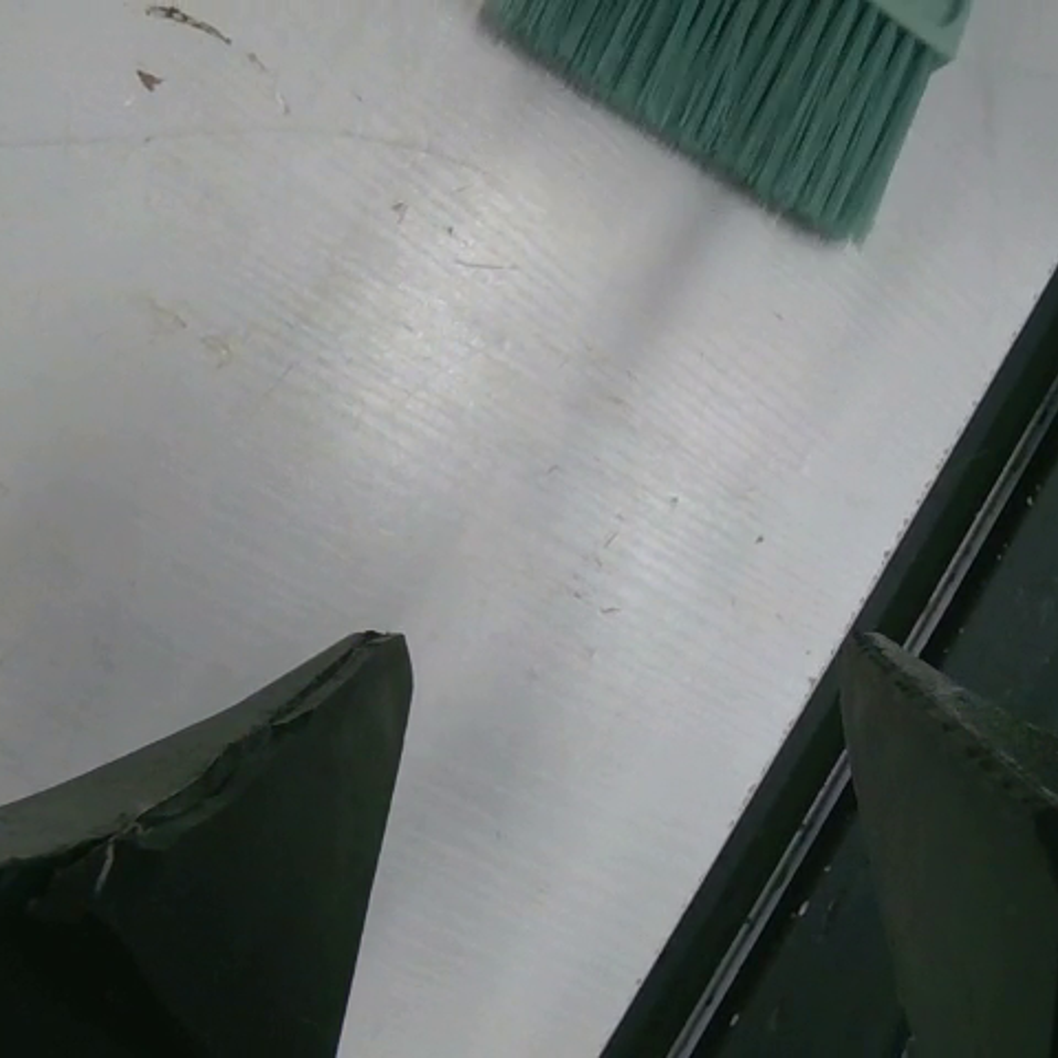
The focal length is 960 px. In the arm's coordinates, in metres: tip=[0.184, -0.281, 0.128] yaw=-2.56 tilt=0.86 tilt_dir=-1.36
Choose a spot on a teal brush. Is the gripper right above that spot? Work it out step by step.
Teal brush: at (776, 82)
Spot straight below the gripper: (464, 572)
Error right in the picture ≈ 0.088 m
Error up in the picture ≈ 0.134 m
Picture right, in the arm's axes = (cos(yaw), sin(yaw)) = (cos(-2.56), sin(-2.56)) = (-0.836, -0.549)
Picture up, in the arm's axes = (-sin(yaw), cos(yaw)) = (0.549, -0.836)
Move = error right × picture right + error up × picture up = 0.088 × (-0.836, -0.549) + 0.134 × (0.549, -0.836) = (0.000, -0.160) m
New position = tip + move = (0.184, -0.281) + (0.000, -0.160) = (0.184, -0.441) m
Length of the move = √(0.000² + (-0.160)²) = 0.160 m
Lined up (within 0.02 m)? 0.160 ≥ 0.02, so no
